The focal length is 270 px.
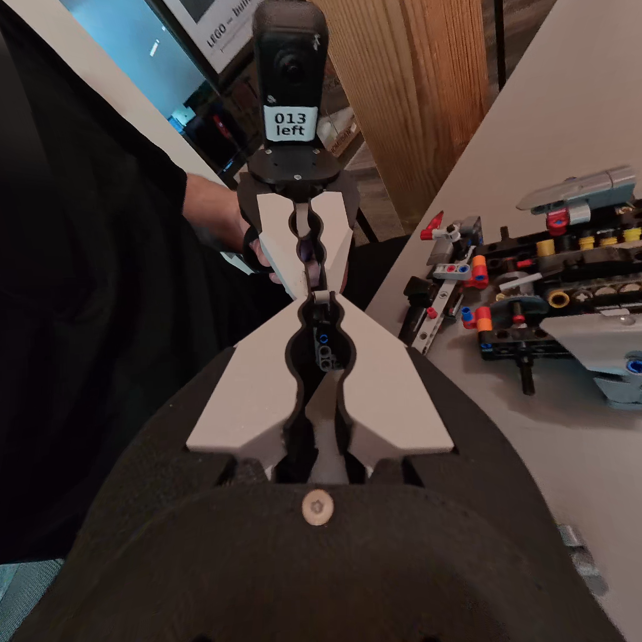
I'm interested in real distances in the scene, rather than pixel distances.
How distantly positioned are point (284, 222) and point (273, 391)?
0.453ft

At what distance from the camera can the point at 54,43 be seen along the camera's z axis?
0.97m

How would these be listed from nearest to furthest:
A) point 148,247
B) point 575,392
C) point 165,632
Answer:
point 165,632, point 575,392, point 148,247

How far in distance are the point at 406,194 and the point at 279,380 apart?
659mm

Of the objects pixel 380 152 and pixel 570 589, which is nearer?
pixel 570 589

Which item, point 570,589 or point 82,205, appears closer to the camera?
point 570,589

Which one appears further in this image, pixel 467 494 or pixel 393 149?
pixel 393 149

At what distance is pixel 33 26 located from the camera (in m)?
0.94

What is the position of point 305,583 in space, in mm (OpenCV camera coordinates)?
(-2, 40, 41)

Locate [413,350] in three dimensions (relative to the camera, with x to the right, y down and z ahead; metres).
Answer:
(0.032, 0.010, 0.093)

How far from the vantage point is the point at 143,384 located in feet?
0.71

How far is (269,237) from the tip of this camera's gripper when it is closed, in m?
0.06

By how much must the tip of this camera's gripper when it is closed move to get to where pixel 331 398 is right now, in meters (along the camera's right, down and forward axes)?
(0.008, 0.076, 0.060)

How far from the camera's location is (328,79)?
236.6 centimetres

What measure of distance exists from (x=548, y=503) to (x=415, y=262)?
0.18 meters

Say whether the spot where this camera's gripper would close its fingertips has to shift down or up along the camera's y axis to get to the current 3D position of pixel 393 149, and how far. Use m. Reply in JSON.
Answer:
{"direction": "up", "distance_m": 0.332}

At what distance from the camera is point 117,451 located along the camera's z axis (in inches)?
8.09

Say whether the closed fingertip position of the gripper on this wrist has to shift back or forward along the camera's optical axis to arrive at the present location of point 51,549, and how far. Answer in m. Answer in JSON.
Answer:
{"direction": "forward", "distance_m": 0.042}

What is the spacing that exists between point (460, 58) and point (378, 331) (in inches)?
22.50

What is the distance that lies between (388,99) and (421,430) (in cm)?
58.3

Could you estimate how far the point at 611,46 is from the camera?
242 mm

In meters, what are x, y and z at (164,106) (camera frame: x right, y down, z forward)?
(-1.310, -1.790, 2.248)

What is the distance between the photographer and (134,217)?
0.771ft

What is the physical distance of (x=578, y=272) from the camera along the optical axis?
5.22 inches

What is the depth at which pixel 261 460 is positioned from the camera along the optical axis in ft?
0.22

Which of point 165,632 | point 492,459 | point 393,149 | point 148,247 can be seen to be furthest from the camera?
point 393,149

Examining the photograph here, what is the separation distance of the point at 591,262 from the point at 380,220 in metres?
1.51
